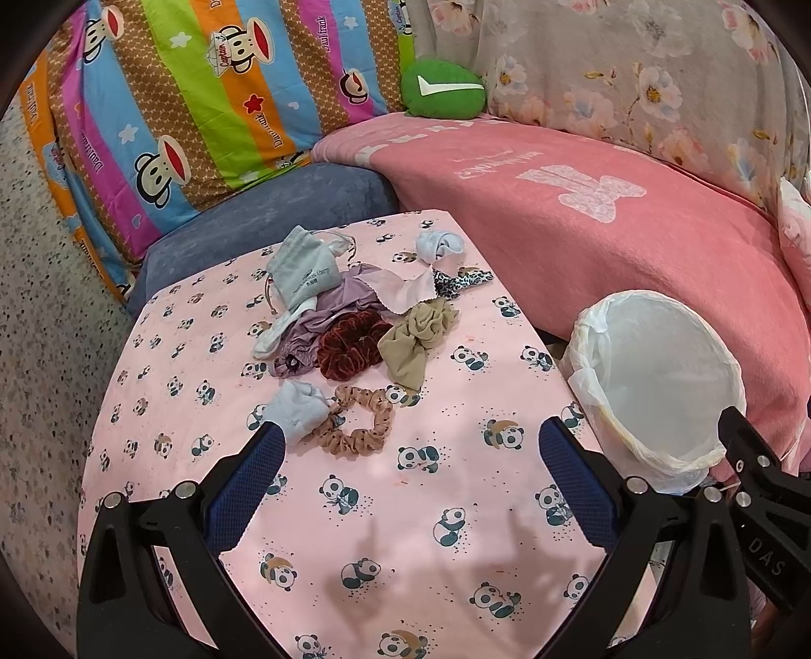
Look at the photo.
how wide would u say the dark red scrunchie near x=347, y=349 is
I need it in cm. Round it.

6

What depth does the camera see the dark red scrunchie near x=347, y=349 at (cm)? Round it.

31

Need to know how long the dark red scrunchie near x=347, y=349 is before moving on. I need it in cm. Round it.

8

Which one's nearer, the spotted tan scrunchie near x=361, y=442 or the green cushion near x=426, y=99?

spotted tan scrunchie

